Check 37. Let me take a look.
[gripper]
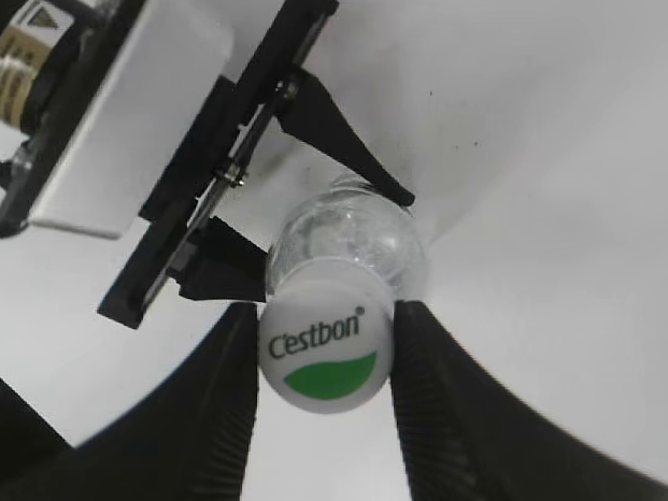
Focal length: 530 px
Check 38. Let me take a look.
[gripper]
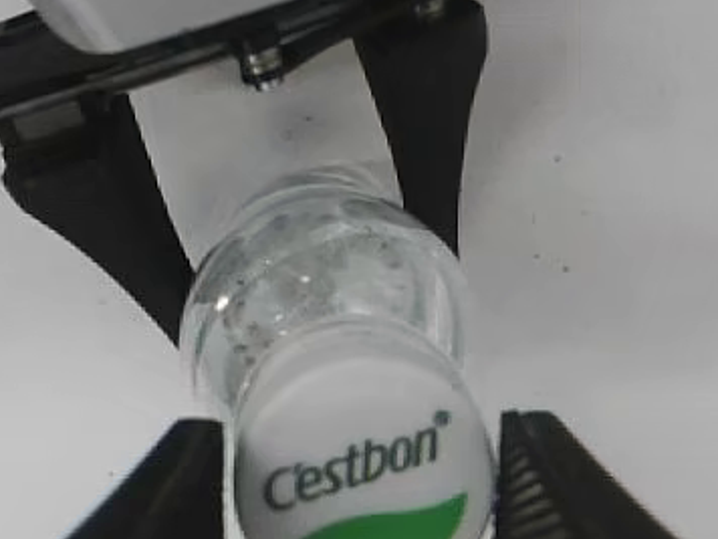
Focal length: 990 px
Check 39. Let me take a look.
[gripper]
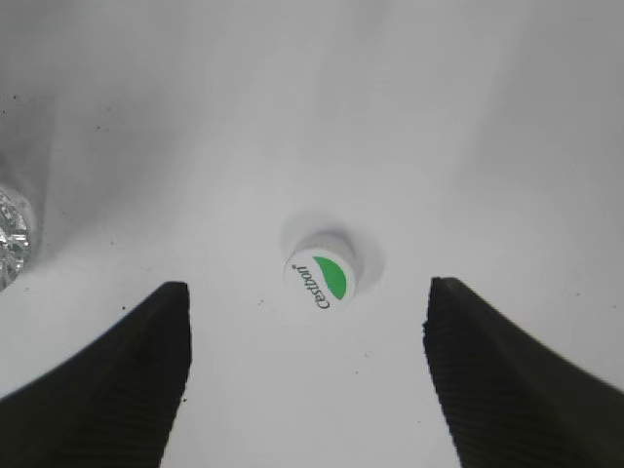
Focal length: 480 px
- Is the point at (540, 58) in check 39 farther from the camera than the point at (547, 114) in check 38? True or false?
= False
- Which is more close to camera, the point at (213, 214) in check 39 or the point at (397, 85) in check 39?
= point at (397, 85) in check 39
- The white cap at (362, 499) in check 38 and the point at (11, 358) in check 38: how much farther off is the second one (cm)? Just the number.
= 17.6
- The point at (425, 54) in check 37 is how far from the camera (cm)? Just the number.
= 27.4
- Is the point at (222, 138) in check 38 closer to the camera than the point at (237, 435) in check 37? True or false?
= False
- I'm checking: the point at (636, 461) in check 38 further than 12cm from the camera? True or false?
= True
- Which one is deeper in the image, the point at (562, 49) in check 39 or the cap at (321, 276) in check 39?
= cap at (321, 276) in check 39
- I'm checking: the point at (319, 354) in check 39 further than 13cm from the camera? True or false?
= True
